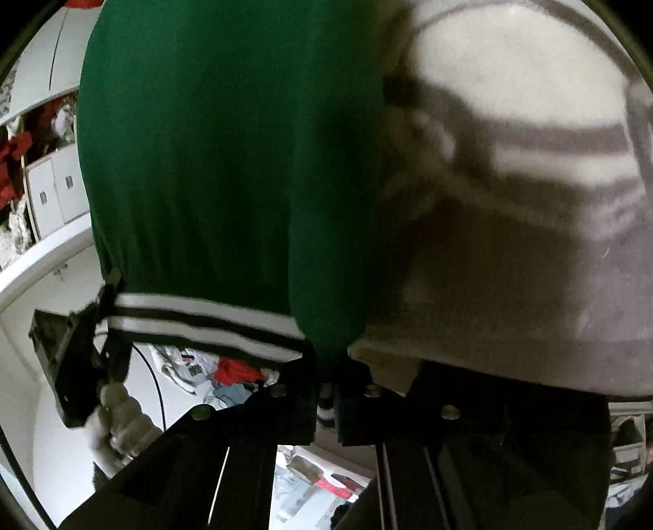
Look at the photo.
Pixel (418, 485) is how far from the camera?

approximately 4.5 cm

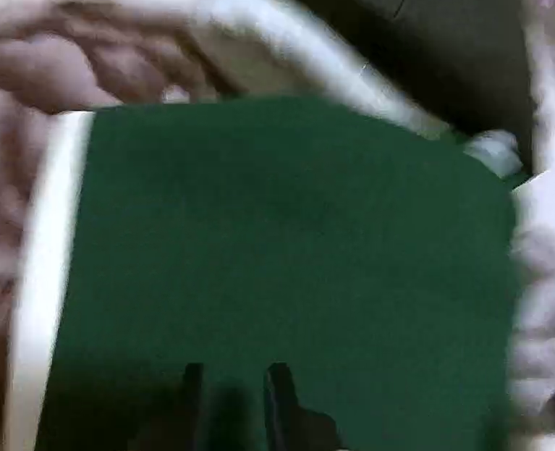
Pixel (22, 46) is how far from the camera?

approximately 30.1 cm

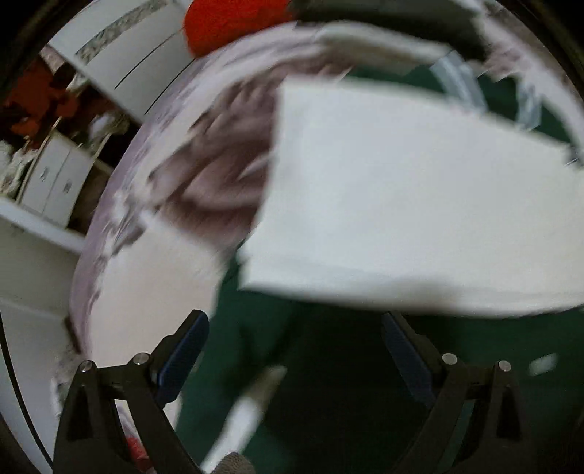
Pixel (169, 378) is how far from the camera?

approximately 6.8 cm

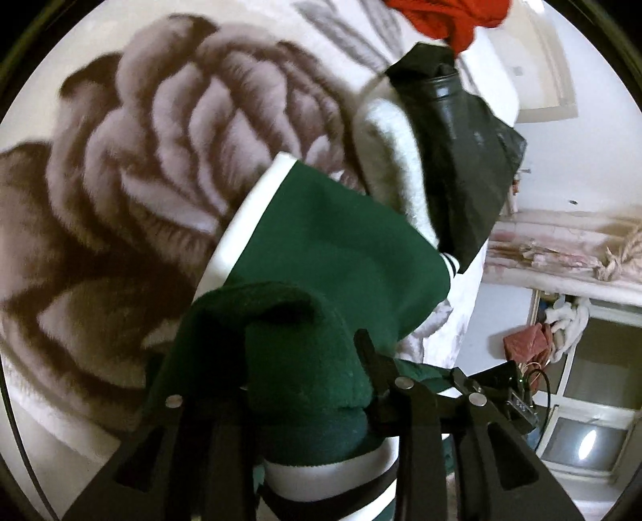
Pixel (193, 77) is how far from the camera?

approximately 15.0 cm

